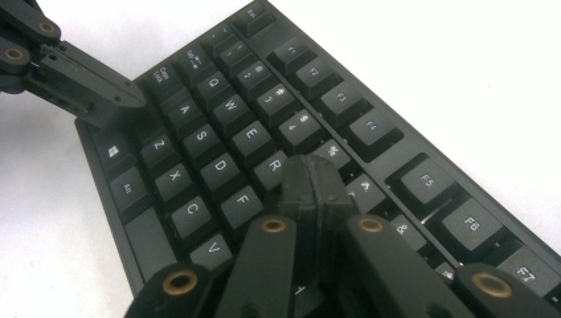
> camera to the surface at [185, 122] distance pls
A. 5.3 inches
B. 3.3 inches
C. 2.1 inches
A.
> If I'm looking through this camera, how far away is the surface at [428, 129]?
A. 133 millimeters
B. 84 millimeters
A.
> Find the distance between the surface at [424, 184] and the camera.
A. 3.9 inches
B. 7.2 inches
A.
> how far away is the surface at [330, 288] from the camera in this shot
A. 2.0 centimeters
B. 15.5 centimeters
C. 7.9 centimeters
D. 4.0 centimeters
C.
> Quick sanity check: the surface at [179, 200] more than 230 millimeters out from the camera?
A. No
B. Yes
A.
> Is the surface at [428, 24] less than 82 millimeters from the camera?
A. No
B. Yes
A.
